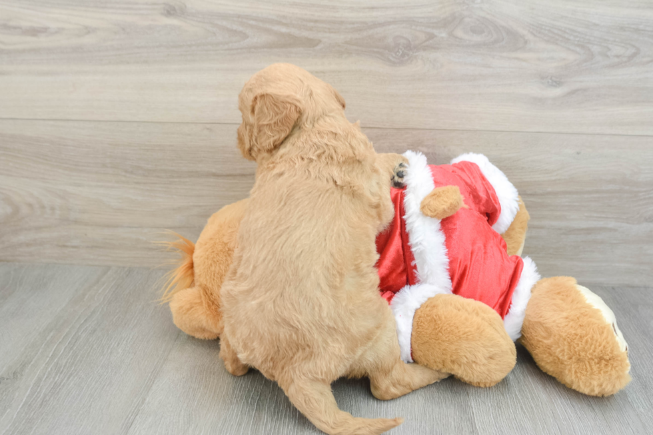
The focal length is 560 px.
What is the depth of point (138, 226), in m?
0.80
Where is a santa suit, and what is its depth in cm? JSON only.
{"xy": [452, 245], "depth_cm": 58.1}
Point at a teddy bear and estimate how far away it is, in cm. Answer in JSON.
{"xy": [446, 284], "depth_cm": 58.8}
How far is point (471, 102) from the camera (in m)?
0.69
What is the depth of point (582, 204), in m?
0.73
